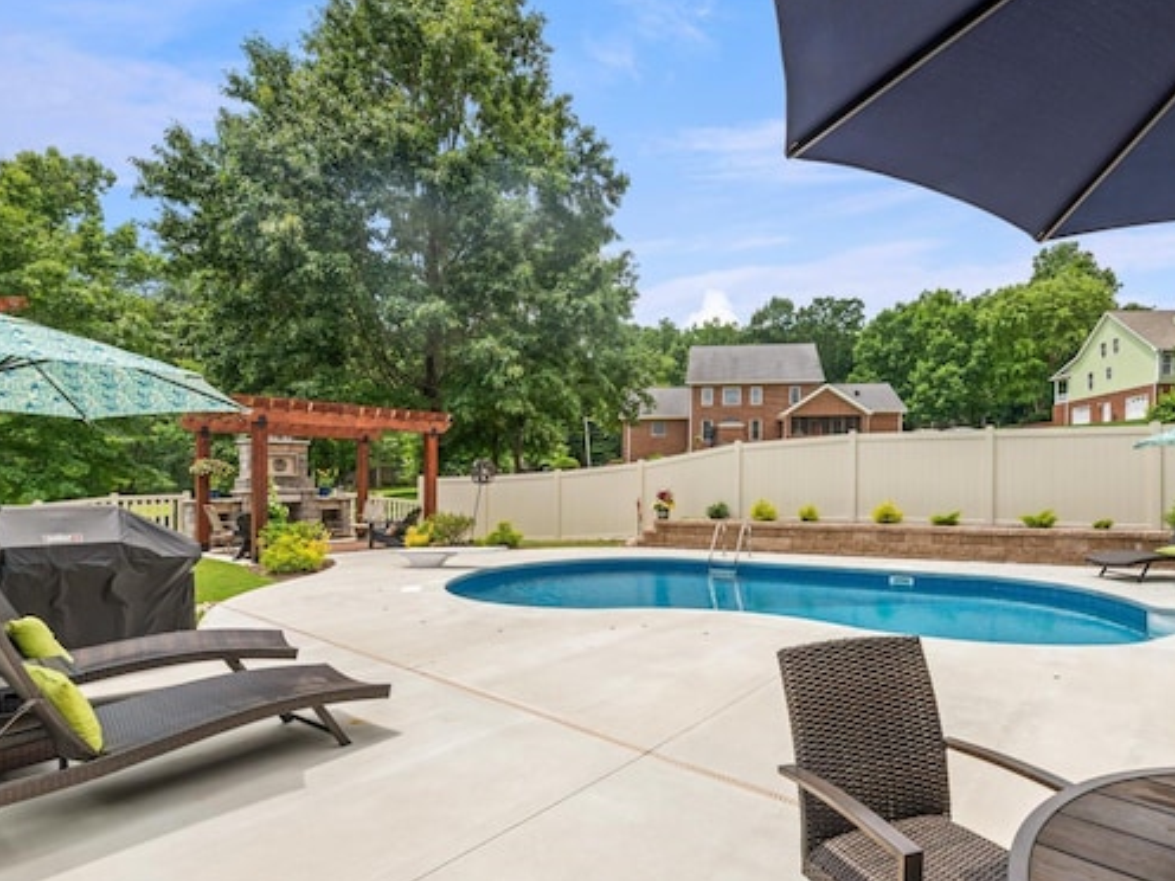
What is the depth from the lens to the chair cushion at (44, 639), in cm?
309.4
